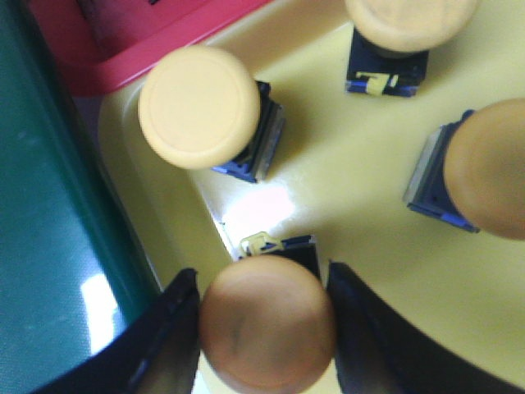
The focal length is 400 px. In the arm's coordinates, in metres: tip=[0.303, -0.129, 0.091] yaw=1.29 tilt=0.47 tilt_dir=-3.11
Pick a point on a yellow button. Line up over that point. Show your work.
Yellow button: at (199, 102)
Where the gripper would land: (270, 298)
Error right in the image: about -0.020 m
Error up in the image: about 0.058 m
Image right, in the arm's axes = (cos(yaw), sin(yaw)) = (cos(1.29), sin(1.29)) = (0.277, 0.961)
Image up, in the arm's axes = (-sin(yaw), cos(yaw)) = (-0.961, 0.277)
Move = error right * image right + error up * image up = -0.020 * (0.277, 0.961) + 0.058 * (-0.961, 0.277) = (-0.061, -0.003) m
Target = tip + move = (0.303, -0.129) + (-0.061, -0.003) = (0.242, -0.132) m
Distance to move = sqrt((-0.061)^2 + (-0.003)^2) = 0.061 m
Lined up to begin with (within 0.02 m)? 0.061 >= 0.02, so no
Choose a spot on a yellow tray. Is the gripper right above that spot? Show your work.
Yellow tray: at (349, 149)
Where the gripper would land: (270, 298)
Error right in the image: about 0.027 m
Error up in the image: about 0.055 m
Image right, in the arm's axes = (cos(yaw), sin(yaw)) = (cos(1.29), sin(1.29)) = (0.277, 0.961)
Image up, in the arm's axes = (-sin(yaw), cos(yaw)) = (-0.961, 0.277)
Move = error right * image right + error up * image up = 0.027 * (0.277, 0.961) + 0.055 * (-0.961, 0.277) = (-0.045, 0.041) m
Target = tip + move = (0.303, -0.129) + (-0.045, 0.041) = (0.258, -0.088) m
Distance to move = sqrt((-0.045)^2 + 0.041^2) = 0.061 m
Lined up (within 0.02 m)? 0.061 >= 0.02, so no
